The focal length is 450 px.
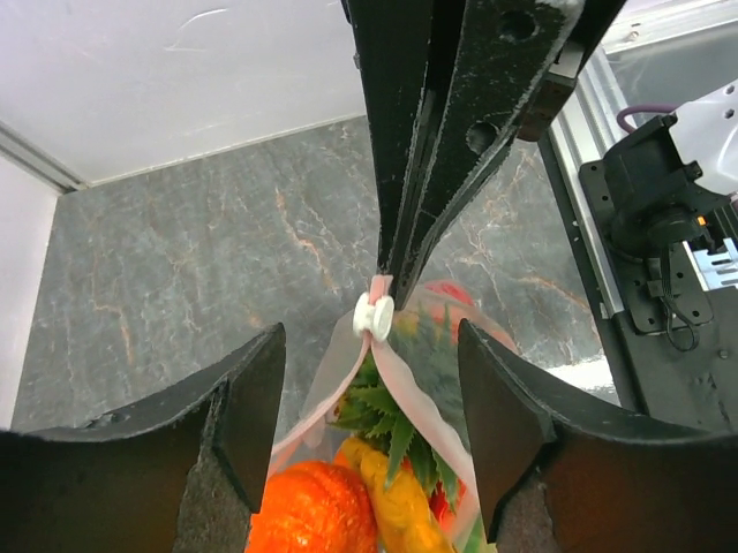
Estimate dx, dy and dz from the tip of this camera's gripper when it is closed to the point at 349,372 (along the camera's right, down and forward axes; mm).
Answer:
(-7, 14, 7)

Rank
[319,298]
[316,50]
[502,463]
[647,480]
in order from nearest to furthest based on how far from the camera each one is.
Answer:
[647,480] → [502,463] → [319,298] → [316,50]

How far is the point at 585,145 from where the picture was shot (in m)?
0.523

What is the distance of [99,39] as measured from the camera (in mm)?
522

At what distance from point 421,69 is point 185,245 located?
0.560m

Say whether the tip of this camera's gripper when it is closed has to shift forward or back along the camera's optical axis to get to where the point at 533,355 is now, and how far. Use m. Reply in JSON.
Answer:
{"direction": "forward", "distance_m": 0.302}

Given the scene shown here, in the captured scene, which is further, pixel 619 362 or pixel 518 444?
pixel 619 362

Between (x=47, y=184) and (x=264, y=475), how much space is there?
2.569 ft

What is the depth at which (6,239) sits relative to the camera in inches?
24.42

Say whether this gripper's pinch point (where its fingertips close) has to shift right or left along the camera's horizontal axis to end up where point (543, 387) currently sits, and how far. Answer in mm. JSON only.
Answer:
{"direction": "right", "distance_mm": 36}

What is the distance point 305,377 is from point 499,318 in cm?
22.0

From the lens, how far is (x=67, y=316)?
0.606 meters

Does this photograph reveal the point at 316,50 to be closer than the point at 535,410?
No

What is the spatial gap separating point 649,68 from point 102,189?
77.6cm

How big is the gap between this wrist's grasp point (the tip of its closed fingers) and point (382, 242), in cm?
3.2

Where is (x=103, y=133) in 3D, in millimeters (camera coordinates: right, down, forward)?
(-396, -211, 651)

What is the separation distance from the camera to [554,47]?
9.5cm

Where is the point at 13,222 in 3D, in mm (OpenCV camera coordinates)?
(-514, -79, 634)

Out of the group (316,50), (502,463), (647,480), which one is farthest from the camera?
(316,50)

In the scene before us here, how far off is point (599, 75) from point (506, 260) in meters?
0.274

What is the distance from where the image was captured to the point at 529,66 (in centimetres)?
10.0

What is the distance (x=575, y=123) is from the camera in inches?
21.12

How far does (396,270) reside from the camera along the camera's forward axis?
0.162m

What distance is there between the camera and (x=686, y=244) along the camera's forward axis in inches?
17.97

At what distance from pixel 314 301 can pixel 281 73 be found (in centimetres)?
30.9

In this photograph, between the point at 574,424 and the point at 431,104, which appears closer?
the point at 574,424

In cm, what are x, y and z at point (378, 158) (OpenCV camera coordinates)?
(0.1, -3.7, 13.8)
